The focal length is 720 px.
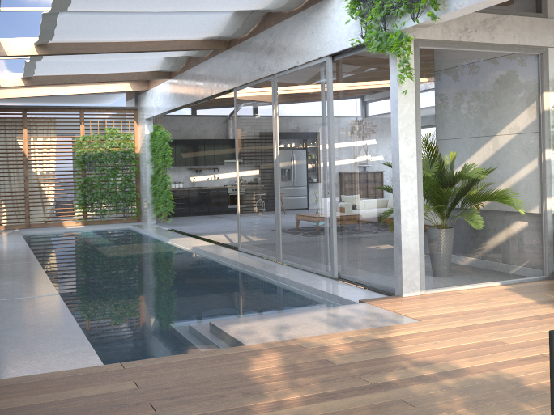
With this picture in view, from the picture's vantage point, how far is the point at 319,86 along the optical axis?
8.95 m

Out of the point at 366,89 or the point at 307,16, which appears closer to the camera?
the point at 366,89

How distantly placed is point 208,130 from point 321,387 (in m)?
18.2

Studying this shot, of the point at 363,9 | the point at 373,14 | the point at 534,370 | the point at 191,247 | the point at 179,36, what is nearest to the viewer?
the point at 534,370

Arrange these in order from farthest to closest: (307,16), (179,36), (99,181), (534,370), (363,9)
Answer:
1. (99,181)
2. (179,36)
3. (307,16)
4. (363,9)
5. (534,370)

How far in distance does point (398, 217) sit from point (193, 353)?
9.32 feet

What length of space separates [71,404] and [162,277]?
559 cm

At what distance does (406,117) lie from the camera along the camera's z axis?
7253 mm

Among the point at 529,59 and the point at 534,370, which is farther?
the point at 529,59

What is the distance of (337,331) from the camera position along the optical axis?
19.5ft

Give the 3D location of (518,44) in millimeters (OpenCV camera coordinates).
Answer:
(2683, -1815, 7748)

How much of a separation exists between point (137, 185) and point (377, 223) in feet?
41.8

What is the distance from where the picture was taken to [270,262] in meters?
10.6

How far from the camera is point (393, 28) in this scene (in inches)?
284

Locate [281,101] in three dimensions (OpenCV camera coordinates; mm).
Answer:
(64, -1506, 10147)

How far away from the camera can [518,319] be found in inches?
240

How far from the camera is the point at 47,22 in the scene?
31.7 feet

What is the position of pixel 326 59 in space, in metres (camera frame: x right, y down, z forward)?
(0.61, -1.81, 8.70)

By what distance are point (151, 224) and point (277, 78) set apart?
9.58m

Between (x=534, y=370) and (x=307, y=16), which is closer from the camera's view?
(x=534, y=370)

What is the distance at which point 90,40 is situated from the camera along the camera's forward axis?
11192mm

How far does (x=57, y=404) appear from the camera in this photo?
4361 mm

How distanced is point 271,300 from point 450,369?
11.1 feet
